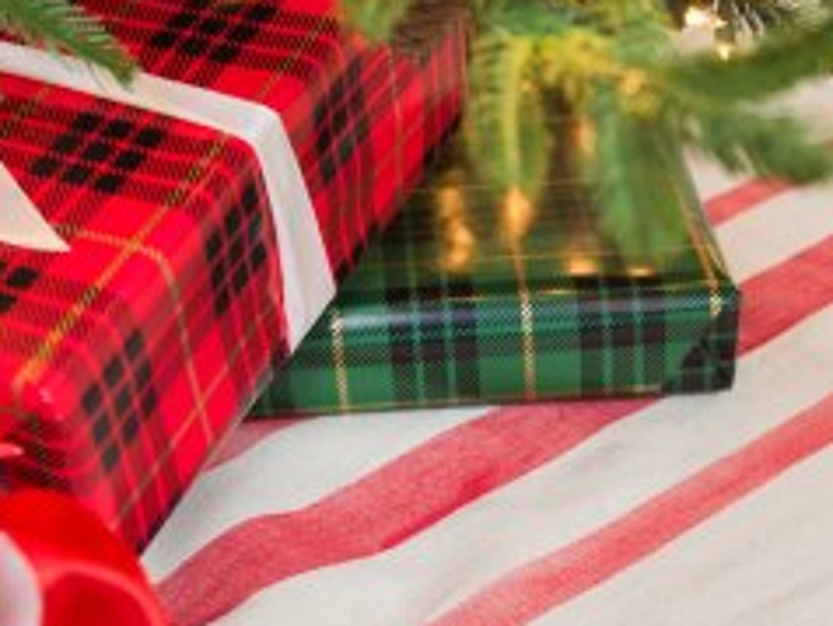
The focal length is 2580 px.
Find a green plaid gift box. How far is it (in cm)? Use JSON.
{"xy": [512, 306], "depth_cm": 88.1}
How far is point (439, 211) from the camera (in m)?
0.916
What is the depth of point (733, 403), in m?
0.929
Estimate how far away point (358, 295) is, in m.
0.887
